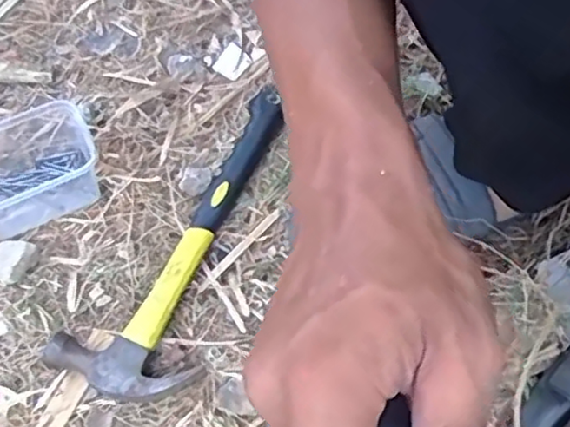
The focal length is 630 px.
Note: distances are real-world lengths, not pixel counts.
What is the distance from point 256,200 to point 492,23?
0.264 meters

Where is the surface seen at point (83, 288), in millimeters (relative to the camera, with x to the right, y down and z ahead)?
(-141, 53, 435)

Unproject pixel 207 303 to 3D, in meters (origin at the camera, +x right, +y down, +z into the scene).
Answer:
(-0.055, 0.063, 0.439)

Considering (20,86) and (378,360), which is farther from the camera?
(20,86)

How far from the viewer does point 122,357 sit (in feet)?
1.283

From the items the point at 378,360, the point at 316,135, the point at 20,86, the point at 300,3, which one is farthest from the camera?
the point at 20,86

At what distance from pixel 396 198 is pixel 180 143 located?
31.8 centimetres

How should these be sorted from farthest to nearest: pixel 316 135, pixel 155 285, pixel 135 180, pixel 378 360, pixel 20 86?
pixel 20 86 > pixel 135 180 > pixel 155 285 > pixel 316 135 > pixel 378 360

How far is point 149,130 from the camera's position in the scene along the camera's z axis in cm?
51.1

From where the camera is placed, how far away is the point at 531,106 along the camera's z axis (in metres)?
0.295

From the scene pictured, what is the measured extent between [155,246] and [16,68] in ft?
0.710

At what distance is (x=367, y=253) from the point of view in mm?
204

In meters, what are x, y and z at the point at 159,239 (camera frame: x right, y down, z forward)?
(-0.092, 0.019, 0.455)

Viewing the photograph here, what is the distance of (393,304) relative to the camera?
0.186 metres

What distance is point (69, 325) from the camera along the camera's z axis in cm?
42.2

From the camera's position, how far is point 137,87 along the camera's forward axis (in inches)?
20.91

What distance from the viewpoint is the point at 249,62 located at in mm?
548

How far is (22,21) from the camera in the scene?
0.568 m

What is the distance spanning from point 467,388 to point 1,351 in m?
0.340

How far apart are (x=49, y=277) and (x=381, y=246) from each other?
0.309m

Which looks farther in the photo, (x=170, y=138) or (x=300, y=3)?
(x=170, y=138)

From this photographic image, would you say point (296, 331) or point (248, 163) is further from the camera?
point (248, 163)
